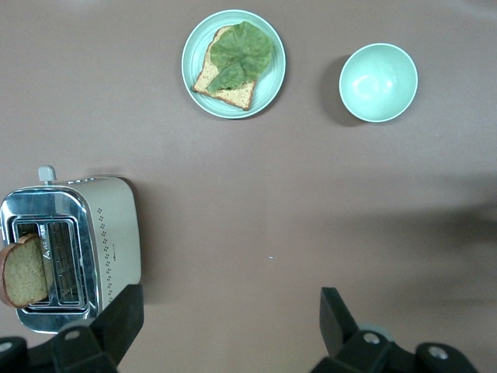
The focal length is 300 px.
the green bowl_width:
5.3 inches
